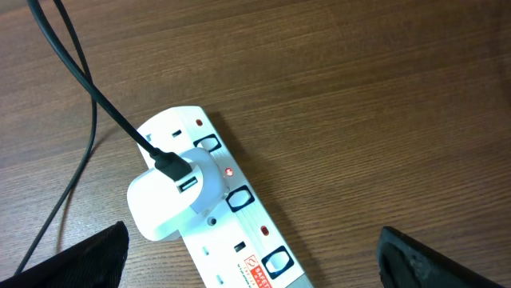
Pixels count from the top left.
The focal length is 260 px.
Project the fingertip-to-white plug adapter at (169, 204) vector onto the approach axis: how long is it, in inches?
Something like 2.7in.
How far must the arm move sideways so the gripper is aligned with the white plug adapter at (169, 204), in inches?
It comes to 2.2in to the left.
